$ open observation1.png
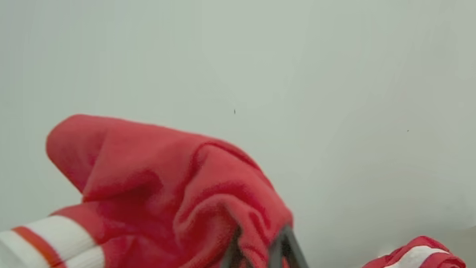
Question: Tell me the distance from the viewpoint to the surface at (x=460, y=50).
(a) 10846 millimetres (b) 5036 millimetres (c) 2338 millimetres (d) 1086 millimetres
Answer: d

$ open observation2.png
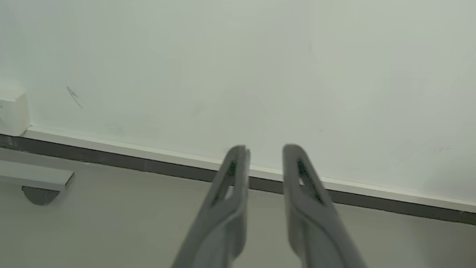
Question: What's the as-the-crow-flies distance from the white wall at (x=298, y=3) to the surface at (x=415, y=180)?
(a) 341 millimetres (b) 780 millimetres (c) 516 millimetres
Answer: c

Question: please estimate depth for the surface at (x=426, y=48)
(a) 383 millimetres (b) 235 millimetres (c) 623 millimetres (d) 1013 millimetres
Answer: c

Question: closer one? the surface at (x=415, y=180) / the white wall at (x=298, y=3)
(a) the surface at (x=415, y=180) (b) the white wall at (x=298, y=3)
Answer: b

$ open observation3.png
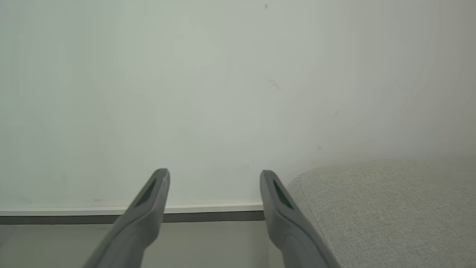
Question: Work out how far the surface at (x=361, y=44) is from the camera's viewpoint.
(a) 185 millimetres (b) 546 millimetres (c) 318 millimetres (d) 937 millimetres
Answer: b

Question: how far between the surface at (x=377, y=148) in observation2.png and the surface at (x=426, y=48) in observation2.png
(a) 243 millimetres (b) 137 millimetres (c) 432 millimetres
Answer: a

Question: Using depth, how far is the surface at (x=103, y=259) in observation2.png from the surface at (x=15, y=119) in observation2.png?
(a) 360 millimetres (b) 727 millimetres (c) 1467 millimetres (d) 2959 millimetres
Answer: a

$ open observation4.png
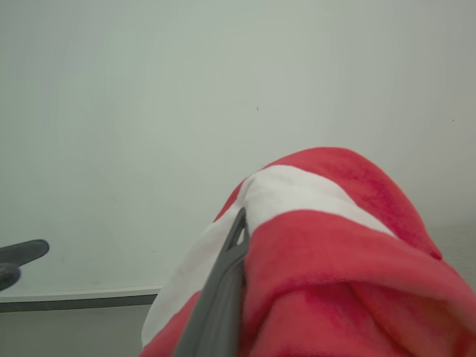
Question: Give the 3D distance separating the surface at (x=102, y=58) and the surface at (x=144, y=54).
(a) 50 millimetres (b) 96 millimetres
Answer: b

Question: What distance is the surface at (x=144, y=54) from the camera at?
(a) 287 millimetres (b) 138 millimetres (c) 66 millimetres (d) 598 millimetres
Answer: d

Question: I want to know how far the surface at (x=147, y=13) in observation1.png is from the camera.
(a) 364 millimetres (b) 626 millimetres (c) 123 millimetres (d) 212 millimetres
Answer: b

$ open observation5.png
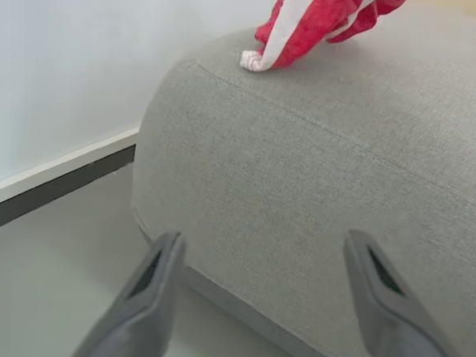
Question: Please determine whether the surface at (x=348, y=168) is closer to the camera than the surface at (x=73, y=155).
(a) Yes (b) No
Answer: a

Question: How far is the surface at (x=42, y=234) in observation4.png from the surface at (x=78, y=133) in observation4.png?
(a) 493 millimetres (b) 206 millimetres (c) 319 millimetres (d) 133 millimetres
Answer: c

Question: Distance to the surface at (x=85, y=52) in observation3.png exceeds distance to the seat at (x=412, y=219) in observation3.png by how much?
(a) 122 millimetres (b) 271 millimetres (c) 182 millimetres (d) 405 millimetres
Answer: b

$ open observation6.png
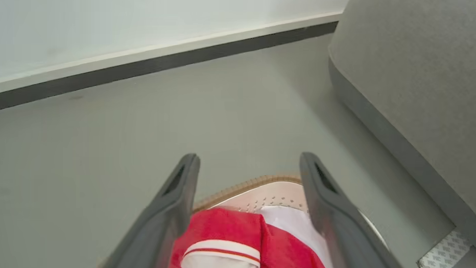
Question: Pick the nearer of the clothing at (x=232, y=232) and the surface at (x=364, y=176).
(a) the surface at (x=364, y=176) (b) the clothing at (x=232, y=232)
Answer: b

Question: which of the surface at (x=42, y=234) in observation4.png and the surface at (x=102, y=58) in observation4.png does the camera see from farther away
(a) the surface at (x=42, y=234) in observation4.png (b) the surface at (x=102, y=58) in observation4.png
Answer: a

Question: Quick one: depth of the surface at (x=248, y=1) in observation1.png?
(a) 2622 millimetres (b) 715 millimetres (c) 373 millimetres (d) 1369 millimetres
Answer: b

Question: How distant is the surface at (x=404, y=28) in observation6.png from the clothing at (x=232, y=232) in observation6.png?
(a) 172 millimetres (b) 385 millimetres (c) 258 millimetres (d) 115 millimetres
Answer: b

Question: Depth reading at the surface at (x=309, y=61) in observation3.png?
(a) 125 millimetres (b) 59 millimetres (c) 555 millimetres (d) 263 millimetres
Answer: c

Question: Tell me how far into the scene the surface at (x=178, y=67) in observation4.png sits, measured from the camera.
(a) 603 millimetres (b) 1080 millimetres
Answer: a

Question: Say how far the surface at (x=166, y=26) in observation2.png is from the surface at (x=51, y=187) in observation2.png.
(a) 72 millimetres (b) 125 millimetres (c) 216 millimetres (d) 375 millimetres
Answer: d

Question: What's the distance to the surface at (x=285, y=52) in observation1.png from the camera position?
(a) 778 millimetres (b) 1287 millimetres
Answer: a

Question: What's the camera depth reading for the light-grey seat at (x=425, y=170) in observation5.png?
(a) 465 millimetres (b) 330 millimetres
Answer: b

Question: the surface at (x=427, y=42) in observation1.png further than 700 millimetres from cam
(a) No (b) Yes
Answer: b

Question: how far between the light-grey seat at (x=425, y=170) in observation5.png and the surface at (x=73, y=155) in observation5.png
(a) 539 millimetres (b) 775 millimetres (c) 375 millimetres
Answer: a

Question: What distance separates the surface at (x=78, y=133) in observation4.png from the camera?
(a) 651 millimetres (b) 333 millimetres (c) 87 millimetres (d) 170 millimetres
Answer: a

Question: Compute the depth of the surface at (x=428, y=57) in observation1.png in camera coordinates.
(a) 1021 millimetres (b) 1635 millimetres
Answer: a

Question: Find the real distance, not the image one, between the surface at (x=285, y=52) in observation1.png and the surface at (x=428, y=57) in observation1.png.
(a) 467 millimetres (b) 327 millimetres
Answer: a

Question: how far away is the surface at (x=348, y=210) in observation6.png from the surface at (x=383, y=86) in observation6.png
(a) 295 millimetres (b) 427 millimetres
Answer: b

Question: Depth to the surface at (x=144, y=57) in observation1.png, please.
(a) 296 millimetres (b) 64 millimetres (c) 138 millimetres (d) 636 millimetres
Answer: d

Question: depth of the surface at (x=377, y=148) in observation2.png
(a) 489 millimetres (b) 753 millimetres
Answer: b

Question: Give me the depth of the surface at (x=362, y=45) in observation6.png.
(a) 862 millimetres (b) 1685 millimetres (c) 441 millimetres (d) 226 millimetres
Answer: c

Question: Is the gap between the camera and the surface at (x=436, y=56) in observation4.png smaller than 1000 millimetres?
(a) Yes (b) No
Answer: a

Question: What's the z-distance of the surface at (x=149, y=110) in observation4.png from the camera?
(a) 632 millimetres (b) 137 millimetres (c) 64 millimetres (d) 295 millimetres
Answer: a

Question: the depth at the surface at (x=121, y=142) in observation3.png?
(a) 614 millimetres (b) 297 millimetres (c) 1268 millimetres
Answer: a

